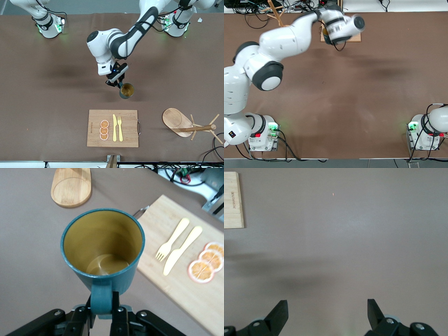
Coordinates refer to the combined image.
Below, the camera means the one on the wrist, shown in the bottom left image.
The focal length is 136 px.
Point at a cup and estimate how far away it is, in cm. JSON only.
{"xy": [103, 248], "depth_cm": 19.7}
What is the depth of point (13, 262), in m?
0.378
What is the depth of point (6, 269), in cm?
37.0
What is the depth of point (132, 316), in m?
0.116
